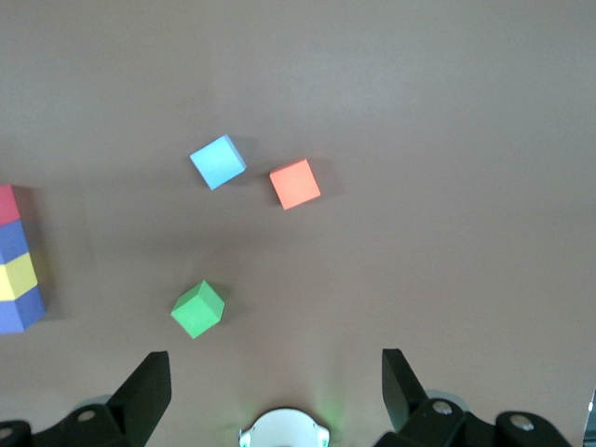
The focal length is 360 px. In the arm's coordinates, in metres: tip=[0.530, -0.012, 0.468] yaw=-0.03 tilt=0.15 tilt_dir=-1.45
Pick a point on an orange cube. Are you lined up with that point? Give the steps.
Orange cube: pixel (294, 183)
Going straight down, the gripper lands at: (284, 193)
Error right in the picture ~ 0.017 m
Error up in the picture ~ 0.016 m
Picture right, in the arm's axes = (cos(yaw), sin(yaw)) = (cos(-0.03), sin(-0.03)) = (1.000, -0.030)
Picture up, in the arm's axes = (-sin(yaw), cos(yaw)) = (0.030, 1.000)
Move = error right * picture right + error up * picture up = 0.017 * (1.000, -0.030) + 0.016 * (0.030, 1.000) = (0.017, 0.015) m
Goal = tip + move = (0.530, -0.012) + (0.017, 0.015) = (0.547, 0.003) m
Distance to move = sqrt(0.017**2 + 0.015**2) = 0.023 m
Lined up (within 0.02 m)? 0.023 >= 0.02, so no
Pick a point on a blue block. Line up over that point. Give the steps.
Blue block: pixel (218, 162)
Going straight down, the gripper lands at: (284, 193)
Error right in the picture ~ -0.099 m
Error up in the picture ~ 0.050 m
Picture right, in the arm's axes = (cos(yaw), sin(yaw)) = (cos(-0.03), sin(-0.03)) = (1.000, -0.030)
Picture up, in the arm's axes = (-sin(yaw), cos(yaw)) = (0.030, 1.000)
Move = error right * picture right + error up * picture up = -0.099 * (1.000, -0.030) + 0.050 * (0.030, 1.000) = (-0.098, 0.053) m
Goal = tip + move = (0.530, -0.012) + (-0.098, 0.053) = (0.432, 0.041) m
Distance to move = sqrt((-0.098)**2 + 0.053**2) = 0.111 m
Already lined up (within 0.02 m)? 0.111 >= 0.02, so no
